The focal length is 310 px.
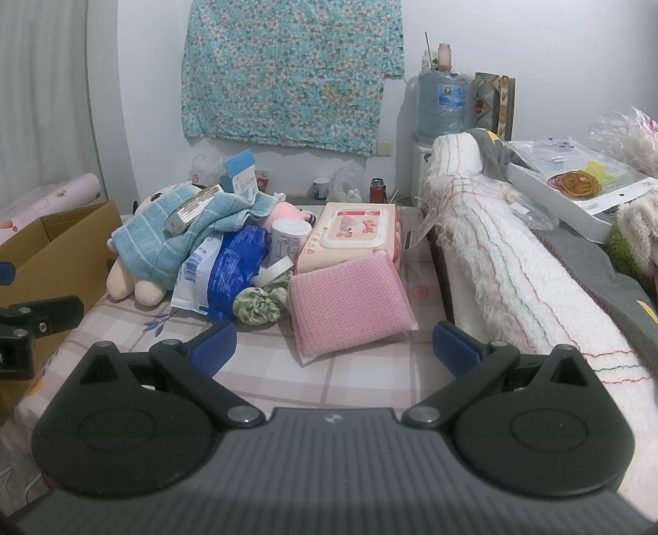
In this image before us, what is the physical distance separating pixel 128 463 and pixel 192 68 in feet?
7.036

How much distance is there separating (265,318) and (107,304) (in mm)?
251

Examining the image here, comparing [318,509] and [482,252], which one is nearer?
[318,509]

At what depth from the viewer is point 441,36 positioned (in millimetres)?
1322

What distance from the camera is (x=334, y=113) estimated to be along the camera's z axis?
1647mm

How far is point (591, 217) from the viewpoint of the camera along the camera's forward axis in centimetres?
22.8

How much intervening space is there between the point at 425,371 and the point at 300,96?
5.678 ft

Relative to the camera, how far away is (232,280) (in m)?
0.323

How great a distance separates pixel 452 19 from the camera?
1251 mm

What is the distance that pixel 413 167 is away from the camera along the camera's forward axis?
169.6 centimetres

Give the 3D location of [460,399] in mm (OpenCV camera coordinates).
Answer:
(27, 31, 57)

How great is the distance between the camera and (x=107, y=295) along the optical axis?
362 millimetres

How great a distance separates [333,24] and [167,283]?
1.699 m

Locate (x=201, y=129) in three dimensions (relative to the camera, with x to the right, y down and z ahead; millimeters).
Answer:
(-874, -821, 1755)

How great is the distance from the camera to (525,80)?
4.346 ft

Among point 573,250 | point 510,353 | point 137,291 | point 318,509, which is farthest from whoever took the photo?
point 137,291

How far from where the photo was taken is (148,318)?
1.062 feet

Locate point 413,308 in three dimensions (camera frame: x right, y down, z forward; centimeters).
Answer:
(8.6, 5.9, 33.1)

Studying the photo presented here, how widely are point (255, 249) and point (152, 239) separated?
0.143 m

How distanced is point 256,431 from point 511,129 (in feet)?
5.903

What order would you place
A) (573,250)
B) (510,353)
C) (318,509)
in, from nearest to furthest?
(318,509), (510,353), (573,250)

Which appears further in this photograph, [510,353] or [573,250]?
[573,250]

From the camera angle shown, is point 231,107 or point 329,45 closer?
point 329,45
